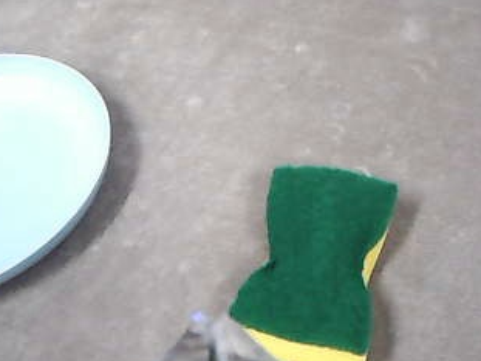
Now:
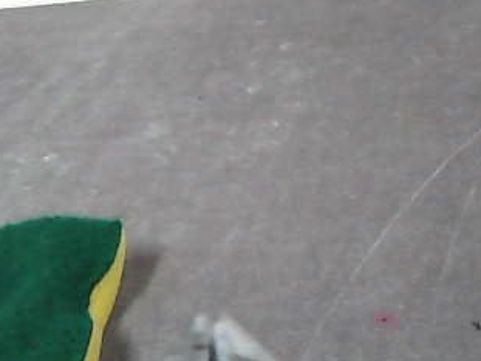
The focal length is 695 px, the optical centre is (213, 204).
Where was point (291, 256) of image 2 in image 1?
out of view
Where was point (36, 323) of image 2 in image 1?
[328, 293]
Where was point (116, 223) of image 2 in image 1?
[392, 187]
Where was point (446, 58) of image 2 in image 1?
out of view
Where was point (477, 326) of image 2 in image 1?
out of view
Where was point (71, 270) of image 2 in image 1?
[353, 235]
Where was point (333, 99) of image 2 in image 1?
out of view
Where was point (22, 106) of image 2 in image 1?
out of view
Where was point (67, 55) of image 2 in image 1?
out of view
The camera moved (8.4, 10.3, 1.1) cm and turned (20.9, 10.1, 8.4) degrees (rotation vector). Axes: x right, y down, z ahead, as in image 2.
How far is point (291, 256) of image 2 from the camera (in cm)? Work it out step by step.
In image 1: out of view, so can't triangulate
Estimated depth ≈ 34.8 cm
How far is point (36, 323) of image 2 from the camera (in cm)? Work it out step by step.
In image 1: (328, 293)
Lens distortion: small
Without the rotation = (328, 293) rotated by (-20.9, -10.1, -8.4) degrees = (243, 561)
Disparity in y = 561 - 323 = 238 px
Pixels from centre = 561 - 204 = 357 px
Depth = (focal length * move down - pixels from centre * move ahead) / disparity = (695 * 10.3 - 357 * 1.1) / 238 = (7158.5 - 392.7) / 238 = 6765.8 / 238 = 28.4 cm
